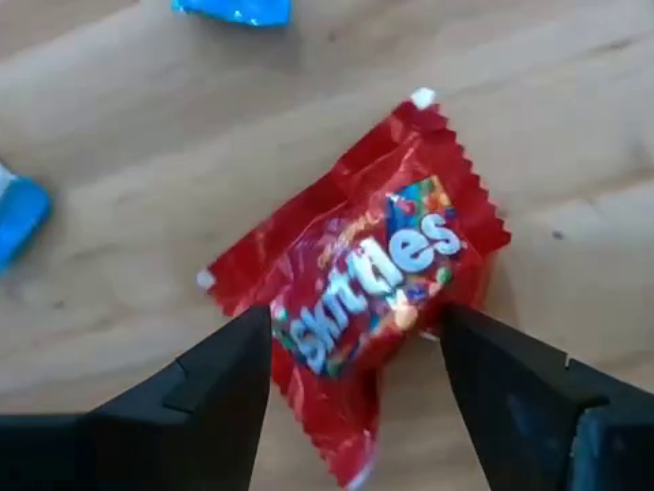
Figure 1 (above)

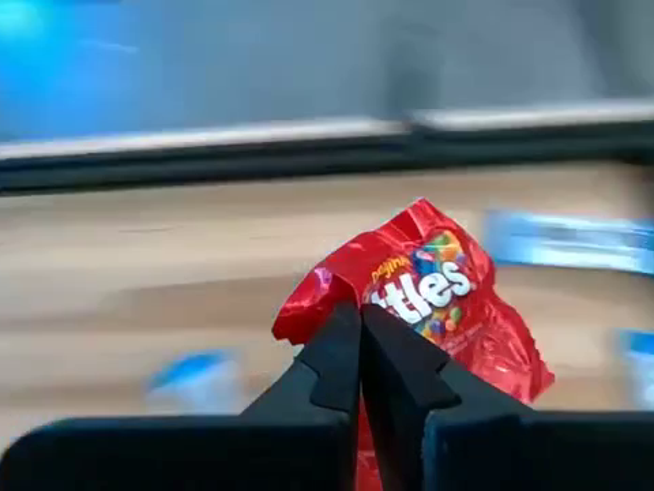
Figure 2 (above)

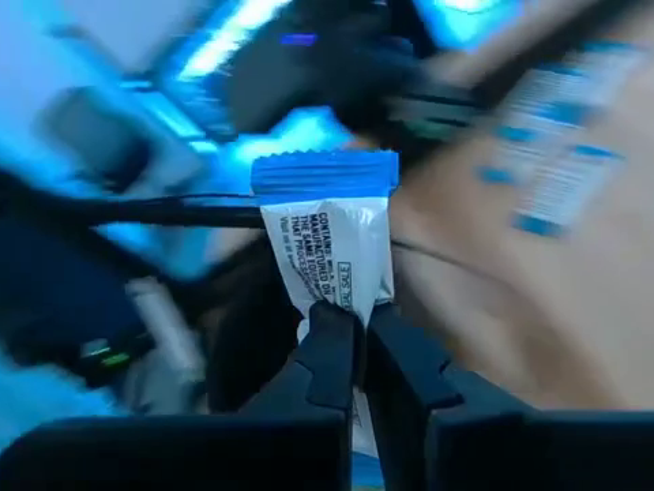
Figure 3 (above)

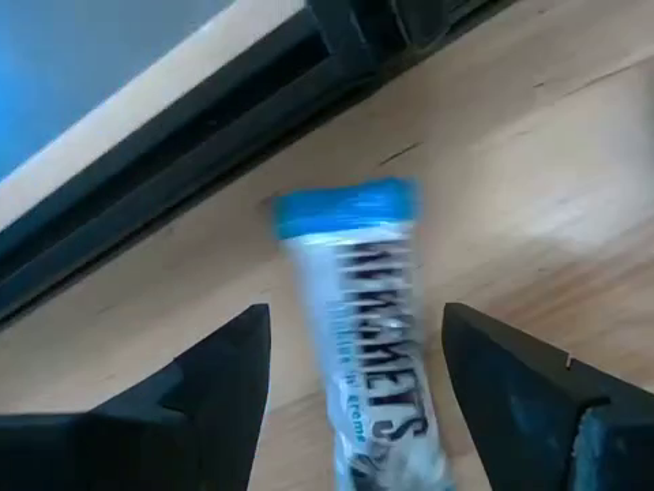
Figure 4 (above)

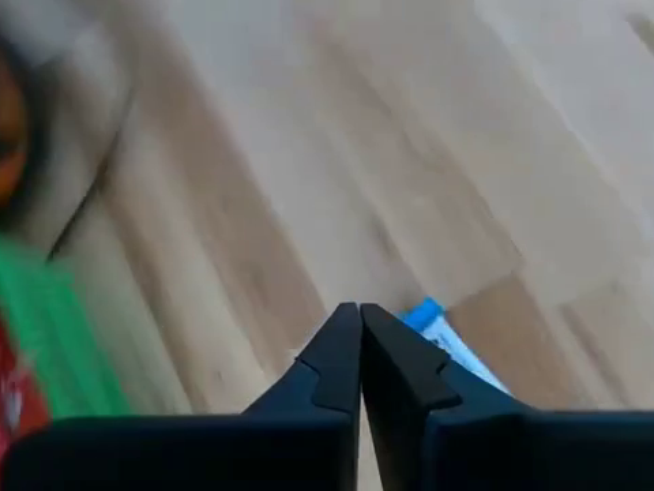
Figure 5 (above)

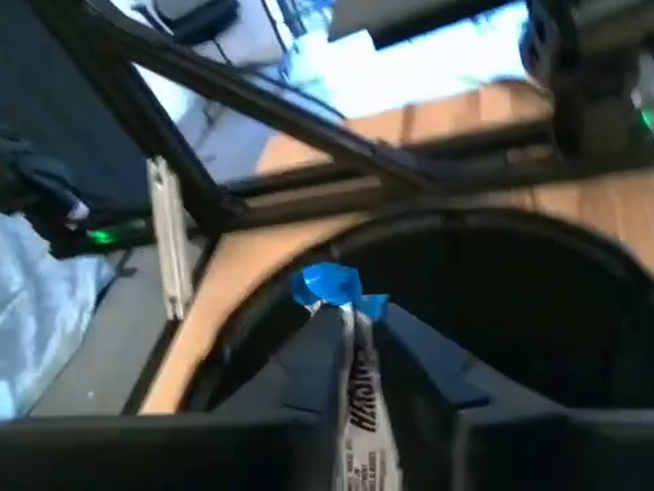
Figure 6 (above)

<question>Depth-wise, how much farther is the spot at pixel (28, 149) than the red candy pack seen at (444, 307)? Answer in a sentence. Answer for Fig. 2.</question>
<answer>The spot at pixel (28, 149) is farther by 189 mm.</answer>
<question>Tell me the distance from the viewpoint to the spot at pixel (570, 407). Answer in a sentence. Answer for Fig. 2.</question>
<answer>That's 226 mm.</answer>
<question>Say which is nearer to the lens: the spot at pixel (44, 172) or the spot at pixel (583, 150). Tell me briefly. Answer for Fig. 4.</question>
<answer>The spot at pixel (583, 150), it seems.</answer>
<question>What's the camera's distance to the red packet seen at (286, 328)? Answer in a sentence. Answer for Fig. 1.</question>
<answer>That's 115 mm.</answer>
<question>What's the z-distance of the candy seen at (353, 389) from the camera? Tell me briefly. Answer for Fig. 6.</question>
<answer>About 100 mm from the camera.</answer>
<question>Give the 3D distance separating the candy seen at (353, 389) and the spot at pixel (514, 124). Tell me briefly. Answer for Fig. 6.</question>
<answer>Estimated: 358 mm.</answer>
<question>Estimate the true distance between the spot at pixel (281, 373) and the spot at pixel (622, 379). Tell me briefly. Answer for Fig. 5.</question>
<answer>~147 mm</answer>
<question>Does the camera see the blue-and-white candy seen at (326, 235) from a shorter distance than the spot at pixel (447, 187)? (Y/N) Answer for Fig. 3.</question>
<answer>Y.</answer>
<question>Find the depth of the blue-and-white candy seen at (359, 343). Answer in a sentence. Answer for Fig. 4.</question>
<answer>It's about 111 mm away.</answer>
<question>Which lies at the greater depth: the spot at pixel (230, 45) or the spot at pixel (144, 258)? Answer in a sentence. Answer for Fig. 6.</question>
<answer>It's the spot at pixel (230, 45).</answer>
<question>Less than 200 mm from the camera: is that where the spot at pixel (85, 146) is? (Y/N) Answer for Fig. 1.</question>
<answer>Y.</answer>
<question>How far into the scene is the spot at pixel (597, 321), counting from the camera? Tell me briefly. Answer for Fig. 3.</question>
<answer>Roughly 303 mm.</answer>
